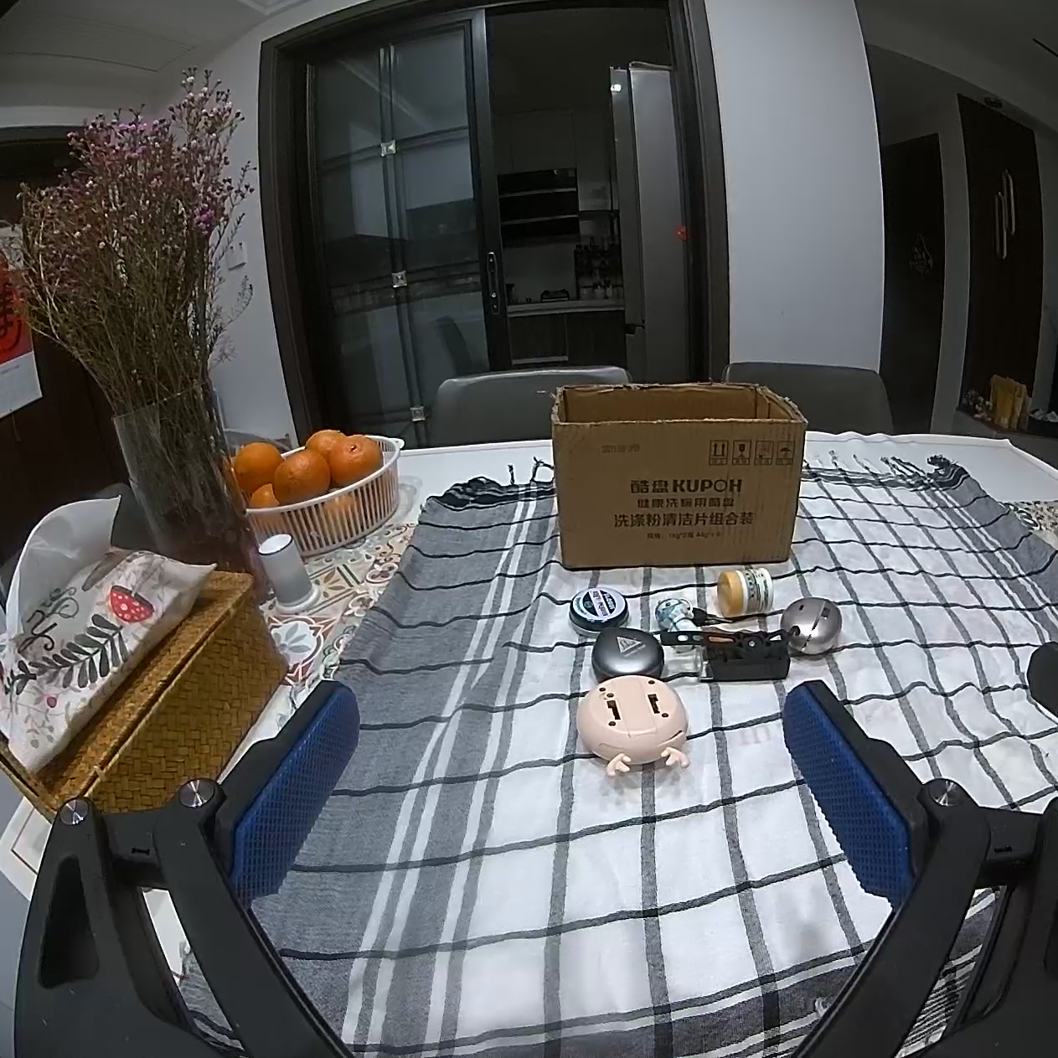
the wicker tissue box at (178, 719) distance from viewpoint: 255 mm
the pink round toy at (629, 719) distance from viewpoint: 297 mm
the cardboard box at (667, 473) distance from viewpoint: 445 mm
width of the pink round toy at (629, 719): 67 mm
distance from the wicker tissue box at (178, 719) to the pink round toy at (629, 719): 301 mm
